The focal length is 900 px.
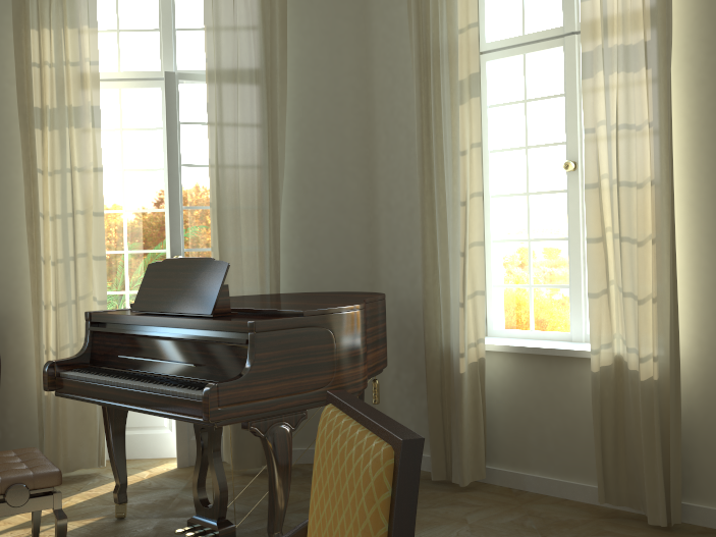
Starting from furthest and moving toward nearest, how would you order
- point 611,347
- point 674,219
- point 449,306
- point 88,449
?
point 88,449
point 449,306
point 611,347
point 674,219

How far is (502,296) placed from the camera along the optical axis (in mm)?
5786

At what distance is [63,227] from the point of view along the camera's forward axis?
19.7 feet

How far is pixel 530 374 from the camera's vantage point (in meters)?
5.27

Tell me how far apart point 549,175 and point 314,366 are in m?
2.16

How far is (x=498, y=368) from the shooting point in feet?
17.8

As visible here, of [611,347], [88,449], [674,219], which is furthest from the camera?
[88,449]

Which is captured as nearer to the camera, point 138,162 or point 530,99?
point 530,99

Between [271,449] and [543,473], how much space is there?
194 cm

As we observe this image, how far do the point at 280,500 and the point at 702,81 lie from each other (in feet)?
9.48

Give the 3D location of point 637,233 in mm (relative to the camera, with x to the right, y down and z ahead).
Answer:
(1412, -175, 4511)

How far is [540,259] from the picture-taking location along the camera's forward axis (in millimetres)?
5570

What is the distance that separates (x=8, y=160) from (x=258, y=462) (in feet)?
8.65

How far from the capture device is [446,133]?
5472 millimetres

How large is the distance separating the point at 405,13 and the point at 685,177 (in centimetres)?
225

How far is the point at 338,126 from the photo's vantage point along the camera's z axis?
243 inches

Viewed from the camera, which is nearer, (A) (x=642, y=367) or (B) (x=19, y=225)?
(A) (x=642, y=367)

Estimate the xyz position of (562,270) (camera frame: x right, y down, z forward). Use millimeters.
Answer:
(1247, 12, 5453)

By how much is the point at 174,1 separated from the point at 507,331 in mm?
3297

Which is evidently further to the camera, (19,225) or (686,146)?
(19,225)

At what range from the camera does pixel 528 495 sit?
5.20 m

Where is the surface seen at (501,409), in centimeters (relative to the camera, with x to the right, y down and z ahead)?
(87, 85, 543)

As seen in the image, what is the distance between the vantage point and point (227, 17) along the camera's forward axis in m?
5.98
